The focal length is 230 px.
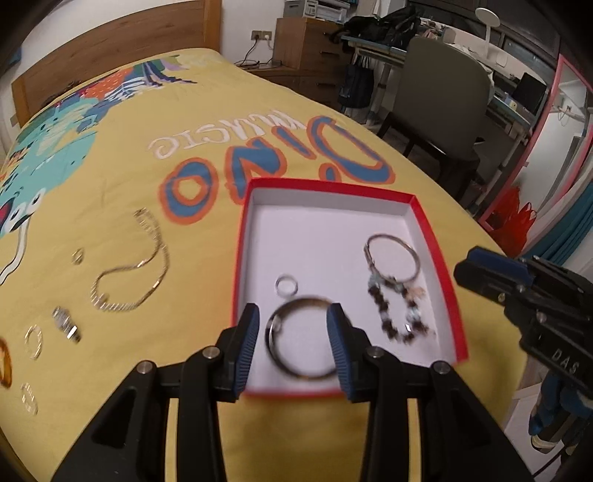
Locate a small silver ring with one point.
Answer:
(286,285)

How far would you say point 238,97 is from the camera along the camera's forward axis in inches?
19.09

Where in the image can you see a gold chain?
(148, 259)

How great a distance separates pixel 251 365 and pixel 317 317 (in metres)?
0.070

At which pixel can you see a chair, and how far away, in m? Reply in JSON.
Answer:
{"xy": [437, 96], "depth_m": 0.581}

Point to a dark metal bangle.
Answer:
(276, 352)

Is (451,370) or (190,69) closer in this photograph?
(451,370)

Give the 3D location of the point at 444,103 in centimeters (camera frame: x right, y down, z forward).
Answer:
(56.1, -54.5, 57.7)

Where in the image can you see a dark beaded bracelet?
(385, 315)

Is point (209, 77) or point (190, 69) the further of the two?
point (190, 69)

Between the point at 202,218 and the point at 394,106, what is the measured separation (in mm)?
981

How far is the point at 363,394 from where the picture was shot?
6.5 cm

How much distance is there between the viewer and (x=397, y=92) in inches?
28.84

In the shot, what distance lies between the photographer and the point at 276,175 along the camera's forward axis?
28.6cm

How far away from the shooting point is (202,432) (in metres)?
0.042

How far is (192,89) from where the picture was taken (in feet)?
1.774

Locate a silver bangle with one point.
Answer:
(415, 260)

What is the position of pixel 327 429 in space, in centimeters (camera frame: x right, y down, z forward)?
(2.7, 14.3, 13.9)

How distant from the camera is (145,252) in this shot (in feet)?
0.654

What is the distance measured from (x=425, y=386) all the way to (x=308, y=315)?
0.135 meters

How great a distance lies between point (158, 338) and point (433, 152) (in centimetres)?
100.0

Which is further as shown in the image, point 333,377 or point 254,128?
point 254,128

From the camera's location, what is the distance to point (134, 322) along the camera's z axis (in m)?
0.160
